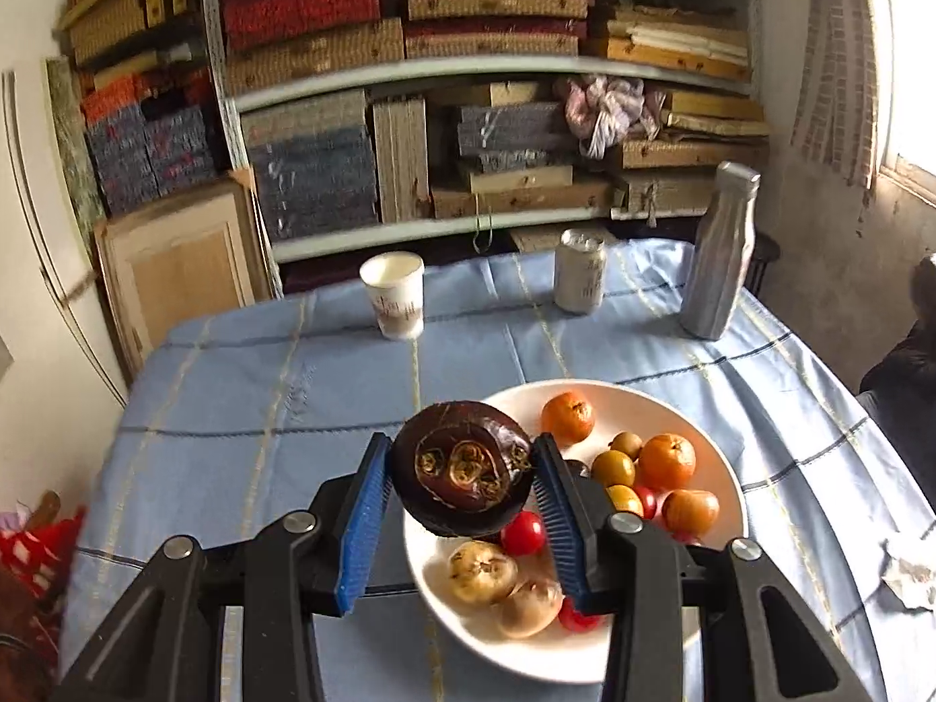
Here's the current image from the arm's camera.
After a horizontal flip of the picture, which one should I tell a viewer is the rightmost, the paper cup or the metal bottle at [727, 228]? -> the paper cup
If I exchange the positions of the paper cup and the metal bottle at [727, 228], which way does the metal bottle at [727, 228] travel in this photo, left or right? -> left
